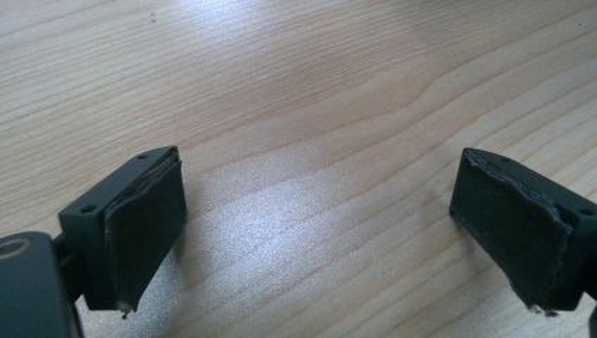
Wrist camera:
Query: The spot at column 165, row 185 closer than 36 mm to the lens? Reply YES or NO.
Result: NO
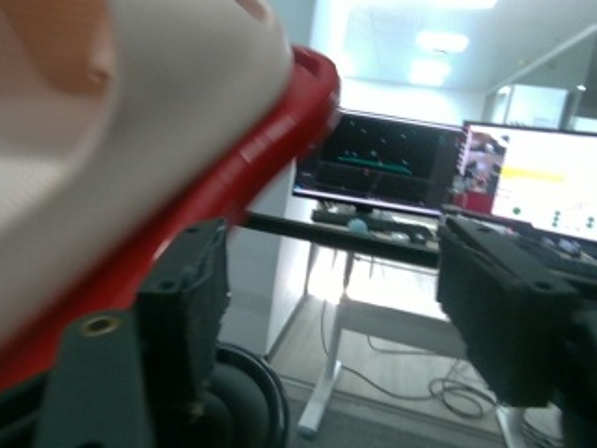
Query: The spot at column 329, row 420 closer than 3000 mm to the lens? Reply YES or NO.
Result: YES
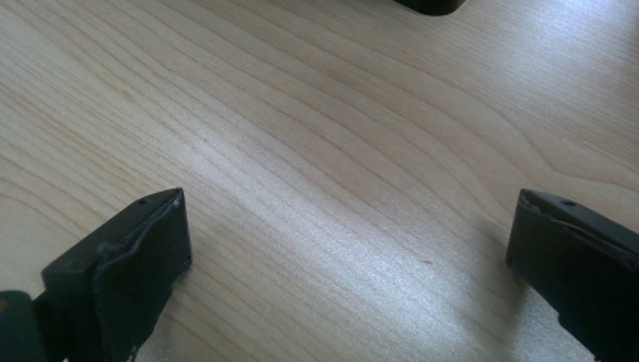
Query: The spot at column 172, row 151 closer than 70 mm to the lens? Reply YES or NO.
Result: NO
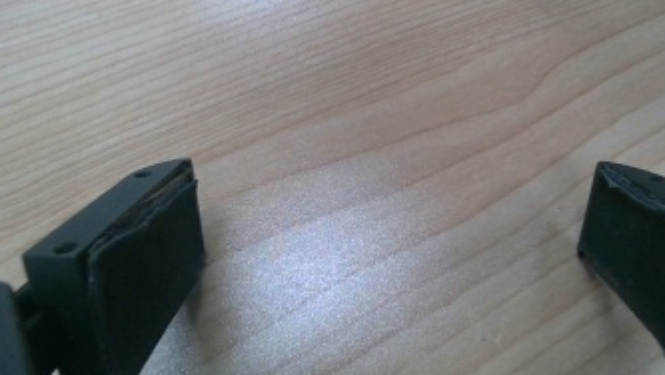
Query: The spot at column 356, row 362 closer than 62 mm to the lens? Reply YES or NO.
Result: NO
